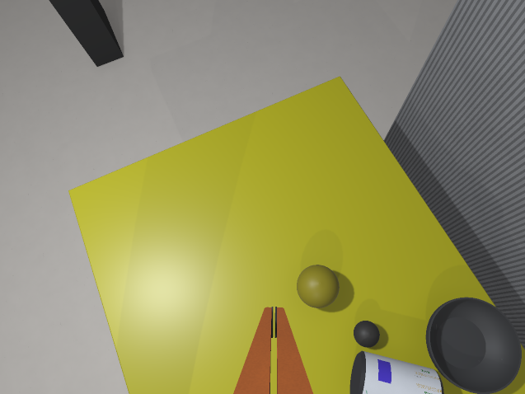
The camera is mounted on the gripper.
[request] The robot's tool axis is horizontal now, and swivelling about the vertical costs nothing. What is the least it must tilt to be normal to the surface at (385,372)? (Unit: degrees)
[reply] 62
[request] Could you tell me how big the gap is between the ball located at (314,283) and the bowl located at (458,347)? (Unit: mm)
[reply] 138
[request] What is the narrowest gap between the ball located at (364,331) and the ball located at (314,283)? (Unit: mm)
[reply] 50
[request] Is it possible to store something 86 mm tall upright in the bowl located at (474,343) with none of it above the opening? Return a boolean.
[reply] False
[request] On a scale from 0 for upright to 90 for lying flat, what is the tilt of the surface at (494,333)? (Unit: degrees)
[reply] 48
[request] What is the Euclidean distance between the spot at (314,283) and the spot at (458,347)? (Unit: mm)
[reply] 250
